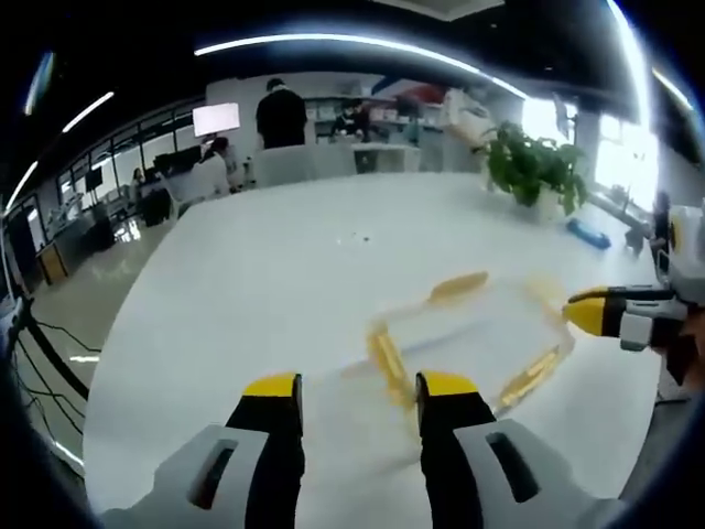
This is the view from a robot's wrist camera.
- i need the depth for point (217,408)
- ~16.4 centimetres
- i need the depth for the white tabletop seen at (275,276)
- ~35.1 centimetres
- i need the depth for point (365,74)
- ~312.7 centimetres
- i need the depth for point (372,339)
- ~24.5 centimetres
